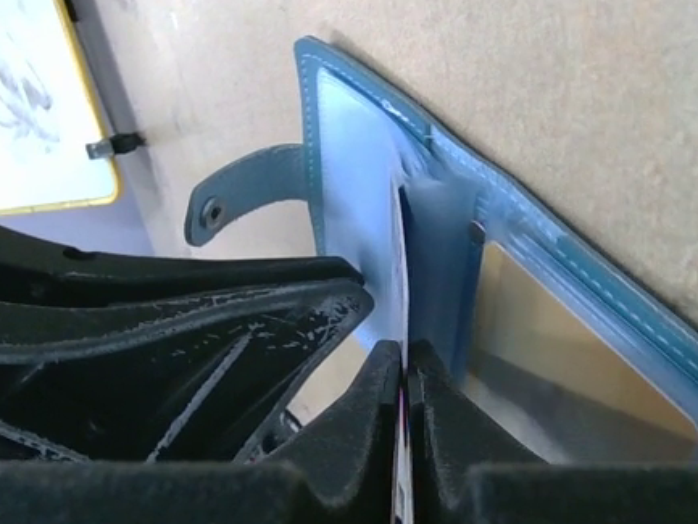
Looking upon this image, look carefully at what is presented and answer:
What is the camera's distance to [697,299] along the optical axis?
0.310 feet

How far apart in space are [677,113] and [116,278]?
0.146 metres

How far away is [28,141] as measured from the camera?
0.561m

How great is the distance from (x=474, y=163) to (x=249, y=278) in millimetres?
78

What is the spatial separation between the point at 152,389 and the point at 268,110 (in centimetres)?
11.5

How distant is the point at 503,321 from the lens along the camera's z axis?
0.140 meters

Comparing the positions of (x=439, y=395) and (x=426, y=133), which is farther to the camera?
(x=426, y=133)

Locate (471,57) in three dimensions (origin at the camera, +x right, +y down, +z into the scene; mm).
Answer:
(24, -41, 125)

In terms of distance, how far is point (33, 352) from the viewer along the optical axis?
0.147 metres

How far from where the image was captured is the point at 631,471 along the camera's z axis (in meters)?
0.032

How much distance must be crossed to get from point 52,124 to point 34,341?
0.444 meters

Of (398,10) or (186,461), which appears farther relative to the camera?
(186,461)

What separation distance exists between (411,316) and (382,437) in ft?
0.223

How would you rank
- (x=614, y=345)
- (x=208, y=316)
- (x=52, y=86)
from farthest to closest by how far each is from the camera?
(x=52, y=86) → (x=208, y=316) → (x=614, y=345)

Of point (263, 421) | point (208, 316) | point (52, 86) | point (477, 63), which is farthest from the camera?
point (52, 86)

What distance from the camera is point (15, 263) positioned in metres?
0.173

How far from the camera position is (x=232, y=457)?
18.8 centimetres

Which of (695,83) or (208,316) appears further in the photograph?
(208,316)

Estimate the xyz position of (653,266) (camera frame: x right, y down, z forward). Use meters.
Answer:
(0.050, 0.001, 0.101)

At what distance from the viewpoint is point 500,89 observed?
0.121 metres

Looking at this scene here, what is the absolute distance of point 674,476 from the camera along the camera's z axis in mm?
32

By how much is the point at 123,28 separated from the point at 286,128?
0.867 ft

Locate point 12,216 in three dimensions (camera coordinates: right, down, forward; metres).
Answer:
(-0.355, -0.047, 0.702)
